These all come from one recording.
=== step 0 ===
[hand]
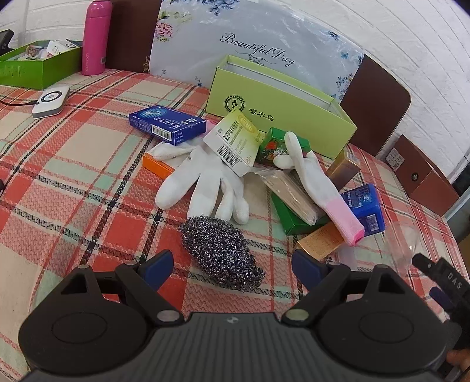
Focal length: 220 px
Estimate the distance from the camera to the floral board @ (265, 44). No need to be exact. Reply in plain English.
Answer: The depth is 388 mm.
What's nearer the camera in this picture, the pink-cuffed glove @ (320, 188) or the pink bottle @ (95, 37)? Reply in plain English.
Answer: The pink-cuffed glove.
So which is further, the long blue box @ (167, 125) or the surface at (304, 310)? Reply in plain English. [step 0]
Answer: That's the long blue box @ (167, 125).
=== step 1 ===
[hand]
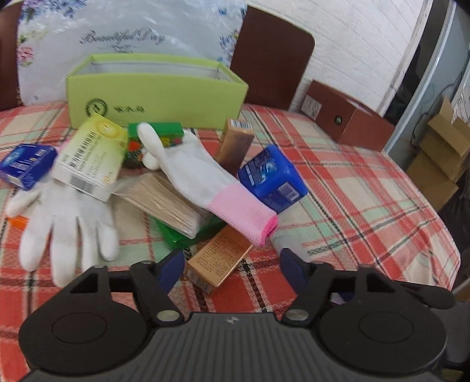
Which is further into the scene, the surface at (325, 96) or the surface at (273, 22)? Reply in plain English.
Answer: the surface at (325, 96)
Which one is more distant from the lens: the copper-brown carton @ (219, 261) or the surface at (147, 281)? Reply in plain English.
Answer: The copper-brown carton @ (219, 261) sits farther back.
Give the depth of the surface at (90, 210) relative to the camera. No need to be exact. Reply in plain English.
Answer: Close to 172 mm.
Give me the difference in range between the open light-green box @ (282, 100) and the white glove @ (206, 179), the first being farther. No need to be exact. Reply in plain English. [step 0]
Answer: The open light-green box @ (282, 100) sits 99 mm further back.
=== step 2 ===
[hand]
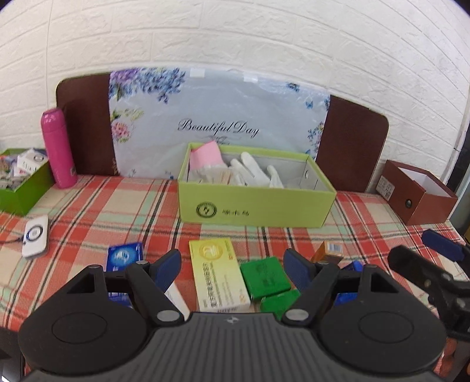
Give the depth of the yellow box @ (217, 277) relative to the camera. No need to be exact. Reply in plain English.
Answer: Looks like 282 mm.
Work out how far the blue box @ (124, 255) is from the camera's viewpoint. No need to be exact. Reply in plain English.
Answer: Somewhere near 280 mm.
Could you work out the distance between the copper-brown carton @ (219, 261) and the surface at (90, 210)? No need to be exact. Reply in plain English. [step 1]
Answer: roughly 128 mm
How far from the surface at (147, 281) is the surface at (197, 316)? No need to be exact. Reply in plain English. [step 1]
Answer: The distance is about 32 mm.
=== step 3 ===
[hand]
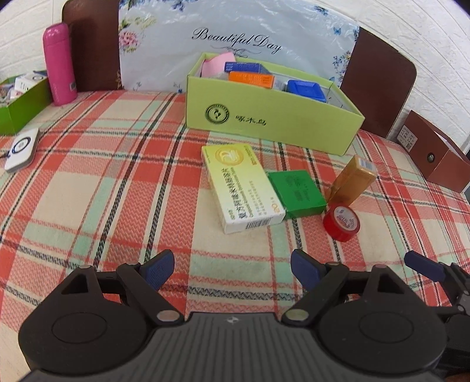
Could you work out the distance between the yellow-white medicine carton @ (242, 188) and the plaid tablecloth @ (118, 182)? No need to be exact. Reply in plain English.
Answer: About 147 mm apart.
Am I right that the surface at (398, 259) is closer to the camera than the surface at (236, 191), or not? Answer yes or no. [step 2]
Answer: yes
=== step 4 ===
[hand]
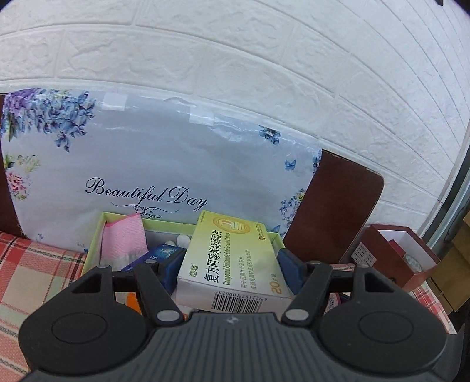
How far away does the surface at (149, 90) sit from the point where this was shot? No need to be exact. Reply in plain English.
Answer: I'd estimate 225 mm.
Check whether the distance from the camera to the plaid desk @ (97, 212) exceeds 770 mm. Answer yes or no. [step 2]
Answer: no
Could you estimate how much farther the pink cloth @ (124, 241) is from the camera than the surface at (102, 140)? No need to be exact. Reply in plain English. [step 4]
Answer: By about 40 mm.
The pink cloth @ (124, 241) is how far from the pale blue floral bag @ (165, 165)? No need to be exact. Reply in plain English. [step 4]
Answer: Somewhere around 115 mm.
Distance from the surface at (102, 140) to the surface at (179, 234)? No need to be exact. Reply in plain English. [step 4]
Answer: Close to 167 mm.
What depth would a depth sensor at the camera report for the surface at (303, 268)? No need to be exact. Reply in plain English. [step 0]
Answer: The depth is 121 mm.
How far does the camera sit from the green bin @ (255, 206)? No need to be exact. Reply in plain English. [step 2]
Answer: Its depth is about 364 mm.
